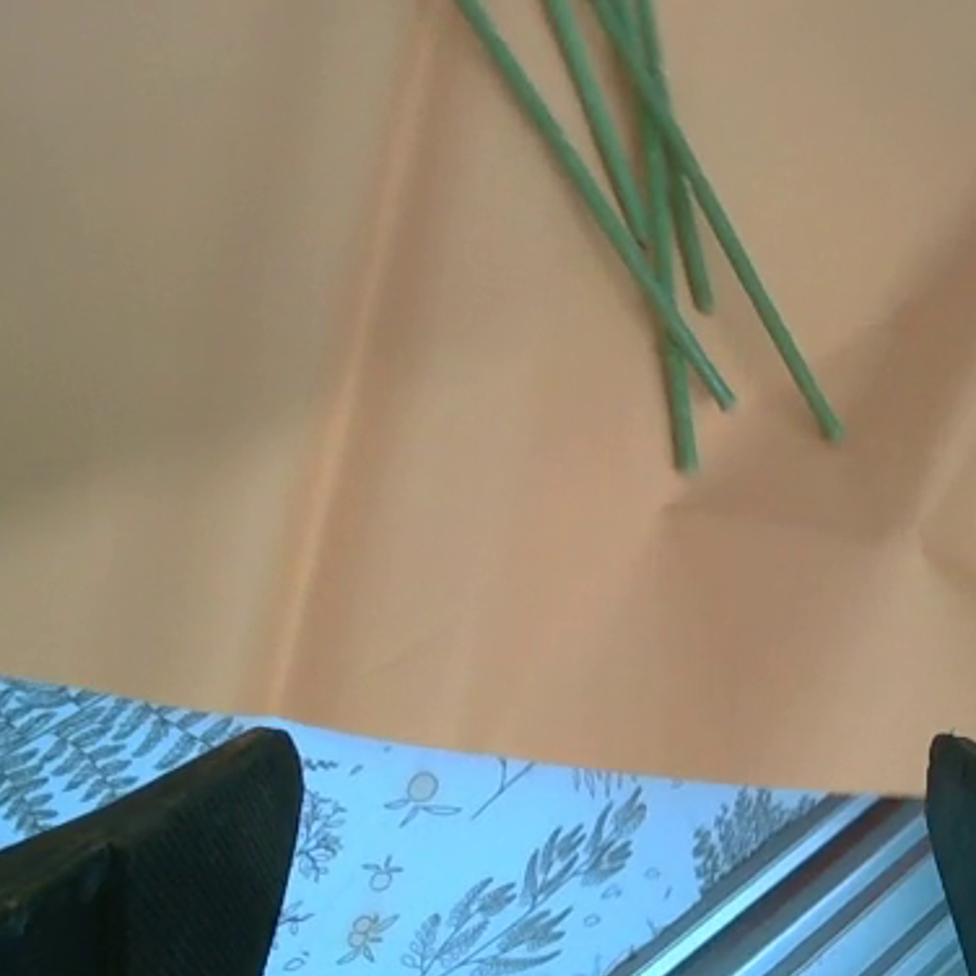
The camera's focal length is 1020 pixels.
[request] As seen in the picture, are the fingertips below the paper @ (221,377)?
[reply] yes
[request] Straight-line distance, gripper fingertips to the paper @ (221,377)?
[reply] 15.7cm
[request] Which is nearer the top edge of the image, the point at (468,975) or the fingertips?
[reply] the fingertips
